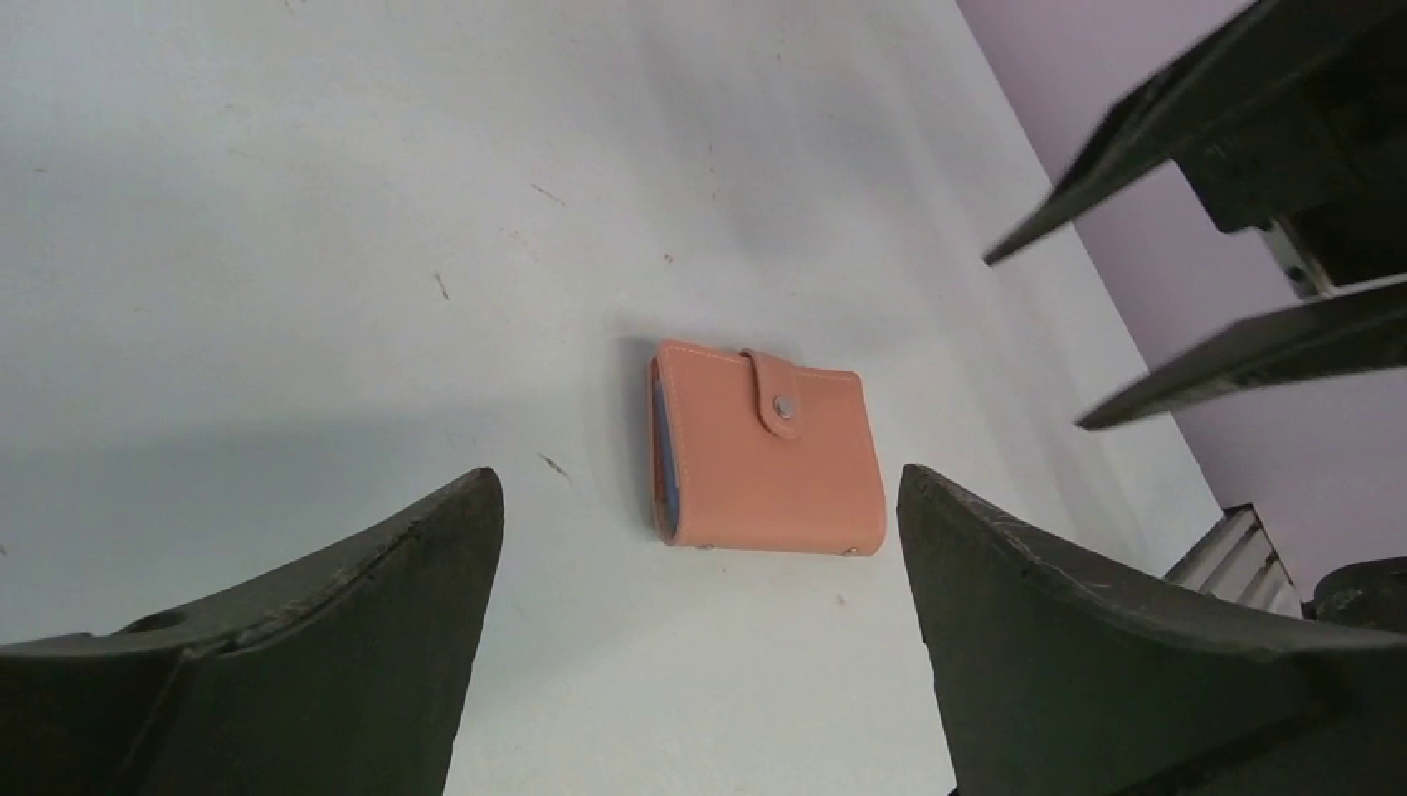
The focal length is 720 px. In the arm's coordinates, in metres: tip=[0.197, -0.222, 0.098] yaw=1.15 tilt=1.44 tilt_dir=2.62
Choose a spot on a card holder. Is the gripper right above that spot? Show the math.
Card holder: at (769, 485)
Where the gripper would land: (517, 584)
Error right in the image ≈ 0.083 m
Error up in the image ≈ 0.046 m
Image right, in the arm's axes = (cos(yaw), sin(yaw)) = (cos(1.15), sin(1.15)) = (0.408, 0.913)
Image up, in the arm's axes = (-sin(yaw), cos(yaw)) = (-0.913, 0.408)
Move = error right · image right + error up · image up = 0.083 · (0.408, 0.913) + 0.046 · (-0.913, 0.408) = (-0.008, 0.095) m
Target = tip + move = (0.197, -0.222) + (-0.008, 0.095) = (0.189, -0.127) m
Length of the move = √((-0.008)² + 0.095²) = 0.095 m
Lined up (within 0.02 m)? 0.095 ≥ 0.02, so no
